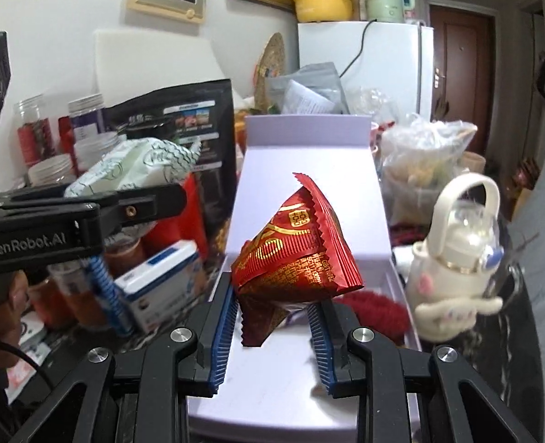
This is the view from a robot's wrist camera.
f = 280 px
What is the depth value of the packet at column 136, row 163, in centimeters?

13.9 cm.

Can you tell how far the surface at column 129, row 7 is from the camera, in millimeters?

389 mm.

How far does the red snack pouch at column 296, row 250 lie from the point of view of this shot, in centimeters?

8.7 cm.

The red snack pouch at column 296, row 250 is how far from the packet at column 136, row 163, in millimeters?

105 mm.

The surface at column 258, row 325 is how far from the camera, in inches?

4.3 in.

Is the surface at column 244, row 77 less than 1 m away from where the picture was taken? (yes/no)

Yes.

